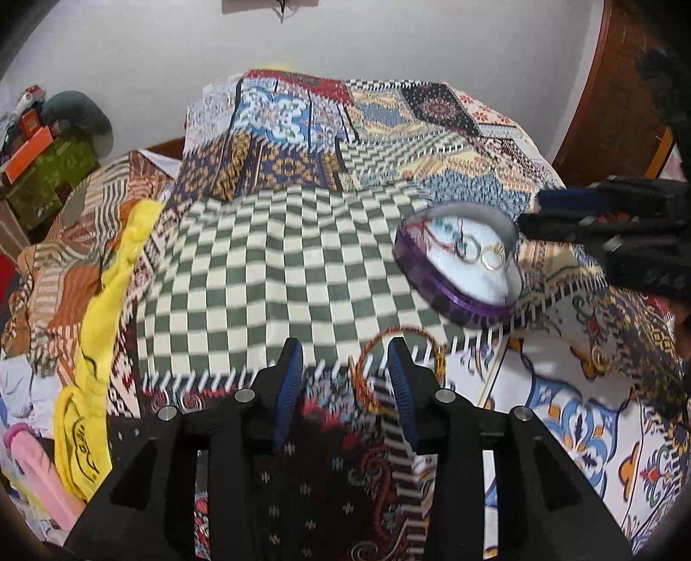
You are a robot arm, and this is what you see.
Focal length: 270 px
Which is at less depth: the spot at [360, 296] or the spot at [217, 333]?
the spot at [217, 333]
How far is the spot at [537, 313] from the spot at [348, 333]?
0.142 m
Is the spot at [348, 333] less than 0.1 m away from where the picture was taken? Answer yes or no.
no
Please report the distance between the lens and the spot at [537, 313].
0.161 m
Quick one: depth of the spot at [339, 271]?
0.196 m
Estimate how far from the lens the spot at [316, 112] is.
0.391 m
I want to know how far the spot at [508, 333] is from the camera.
0.167 m
